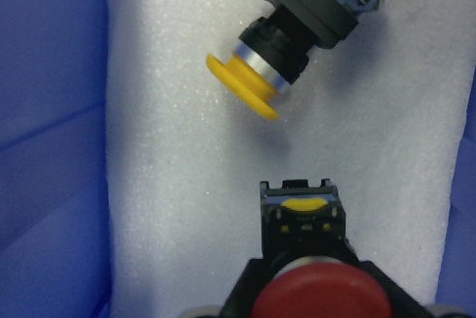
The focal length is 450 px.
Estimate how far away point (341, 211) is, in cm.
14.5
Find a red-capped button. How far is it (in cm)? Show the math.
Location: (324, 308)
Edge pixels: (253, 309), (390, 309)
Size in pixels = 390 - 253 = 137 px
Actual size ~ 3.3 cm
Distance from the camera = focal length * actual size / size in pixels = 450 * 3.3 / 137 = 10.8 cm
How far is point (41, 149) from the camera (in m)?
0.158
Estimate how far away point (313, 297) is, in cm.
10.6
